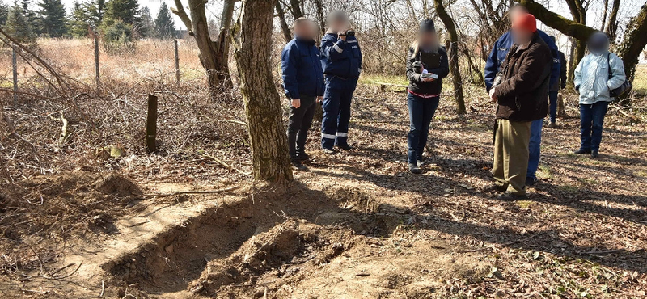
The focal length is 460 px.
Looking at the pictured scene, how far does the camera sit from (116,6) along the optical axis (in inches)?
1337

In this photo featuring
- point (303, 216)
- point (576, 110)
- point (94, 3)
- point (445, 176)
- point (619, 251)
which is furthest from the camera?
point (94, 3)

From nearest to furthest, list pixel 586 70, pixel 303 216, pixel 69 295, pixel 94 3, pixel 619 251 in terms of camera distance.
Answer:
pixel 69 295 < pixel 619 251 < pixel 303 216 < pixel 586 70 < pixel 94 3

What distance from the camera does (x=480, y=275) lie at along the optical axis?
3510mm

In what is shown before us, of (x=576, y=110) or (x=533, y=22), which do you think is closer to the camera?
(x=533, y=22)

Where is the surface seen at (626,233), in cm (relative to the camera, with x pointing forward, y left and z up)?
(427, -280, -77)

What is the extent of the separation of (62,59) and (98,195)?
507 inches

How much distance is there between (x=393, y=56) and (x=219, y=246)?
13.8m

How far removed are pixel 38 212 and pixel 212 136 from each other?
367 centimetres

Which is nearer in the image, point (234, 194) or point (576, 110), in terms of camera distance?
point (234, 194)

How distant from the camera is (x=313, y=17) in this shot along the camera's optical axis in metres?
10.5

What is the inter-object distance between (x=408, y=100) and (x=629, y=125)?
6592 mm

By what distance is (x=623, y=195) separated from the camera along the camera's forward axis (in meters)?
5.31

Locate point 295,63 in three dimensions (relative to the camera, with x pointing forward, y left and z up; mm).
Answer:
(5805, 350, 1081)

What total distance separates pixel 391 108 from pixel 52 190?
26.6 ft

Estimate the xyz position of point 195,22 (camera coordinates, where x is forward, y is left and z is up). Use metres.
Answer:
(10.20, 2.83, 2.81)

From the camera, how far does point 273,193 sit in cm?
488

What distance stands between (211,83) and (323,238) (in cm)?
640

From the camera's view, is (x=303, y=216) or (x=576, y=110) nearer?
(x=303, y=216)

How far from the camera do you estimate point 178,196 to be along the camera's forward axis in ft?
15.4

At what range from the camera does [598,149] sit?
7.61 meters

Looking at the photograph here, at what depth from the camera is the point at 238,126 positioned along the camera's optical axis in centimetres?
729

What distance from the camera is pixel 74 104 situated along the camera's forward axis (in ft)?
11.1
